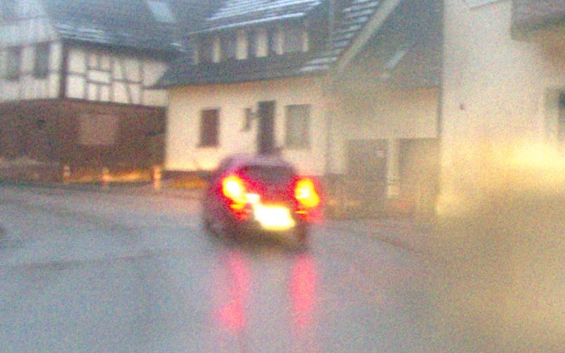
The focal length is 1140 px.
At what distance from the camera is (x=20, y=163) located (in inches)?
1772

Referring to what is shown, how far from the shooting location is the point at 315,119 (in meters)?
36.1

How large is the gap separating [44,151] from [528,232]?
27.4 meters

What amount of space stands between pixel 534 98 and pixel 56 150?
27.0 meters

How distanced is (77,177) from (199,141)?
5.05 meters

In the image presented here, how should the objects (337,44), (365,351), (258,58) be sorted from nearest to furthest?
(365,351) → (337,44) → (258,58)

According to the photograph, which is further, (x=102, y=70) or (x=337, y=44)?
(x=102, y=70)

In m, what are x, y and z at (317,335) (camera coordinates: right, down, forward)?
(0.31, 1.33, 9.96)

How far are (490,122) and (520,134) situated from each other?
106 centimetres

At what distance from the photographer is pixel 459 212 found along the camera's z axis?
22189mm

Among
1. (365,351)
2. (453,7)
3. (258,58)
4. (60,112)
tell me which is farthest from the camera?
(60,112)

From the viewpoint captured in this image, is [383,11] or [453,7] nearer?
[453,7]

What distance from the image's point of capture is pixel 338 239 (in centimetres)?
1994

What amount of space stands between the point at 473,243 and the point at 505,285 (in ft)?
21.6

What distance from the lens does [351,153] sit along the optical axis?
3479 centimetres

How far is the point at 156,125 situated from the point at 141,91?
143 cm

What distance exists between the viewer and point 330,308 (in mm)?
11881

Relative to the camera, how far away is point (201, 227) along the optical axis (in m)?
19.7

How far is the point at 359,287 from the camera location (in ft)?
45.5

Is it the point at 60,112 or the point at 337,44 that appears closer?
the point at 337,44

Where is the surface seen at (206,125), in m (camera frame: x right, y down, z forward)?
(-2.78, -1.78, 41.81)

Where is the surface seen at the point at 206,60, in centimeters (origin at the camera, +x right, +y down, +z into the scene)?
(-284, -410, 4268)

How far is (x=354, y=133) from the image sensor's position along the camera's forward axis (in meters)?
34.3
